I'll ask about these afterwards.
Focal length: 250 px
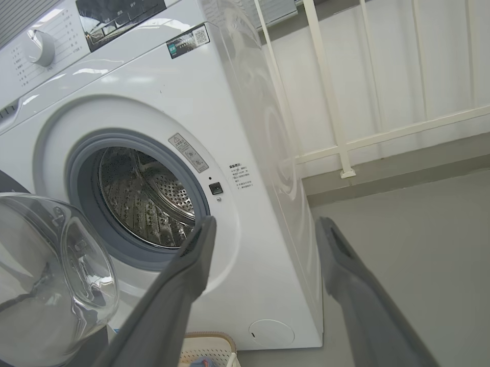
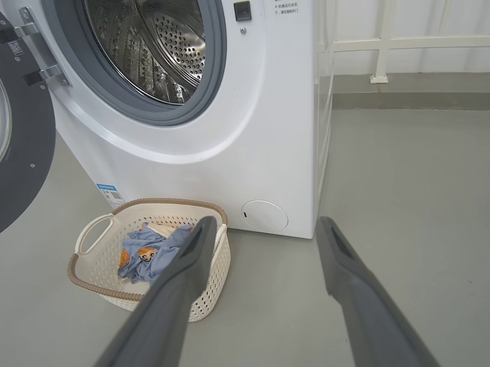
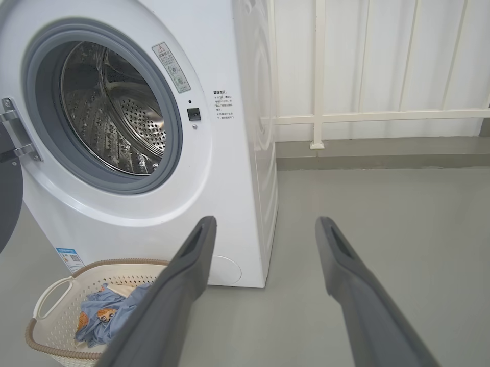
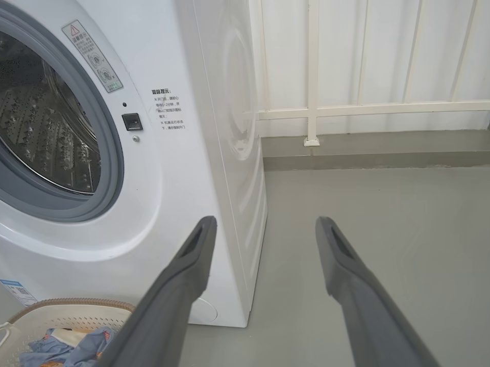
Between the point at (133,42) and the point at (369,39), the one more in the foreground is the point at (133,42).
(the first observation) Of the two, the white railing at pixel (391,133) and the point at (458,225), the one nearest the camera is the point at (458,225).
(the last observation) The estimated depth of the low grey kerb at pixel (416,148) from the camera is one thousand six millimetres.
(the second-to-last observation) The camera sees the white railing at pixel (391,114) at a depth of one thousand ninety-four millimetres.
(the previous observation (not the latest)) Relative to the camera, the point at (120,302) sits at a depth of five hundred seventy-eight millimetres.
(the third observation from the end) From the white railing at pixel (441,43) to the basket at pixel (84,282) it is one thousand two hundred seventy millimetres.
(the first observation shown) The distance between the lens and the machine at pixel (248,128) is four hundred fourteen millimetres.
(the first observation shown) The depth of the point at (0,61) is four hundred eighty-three millimetres.
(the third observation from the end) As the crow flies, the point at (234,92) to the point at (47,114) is three hundred sixty-three millimetres.
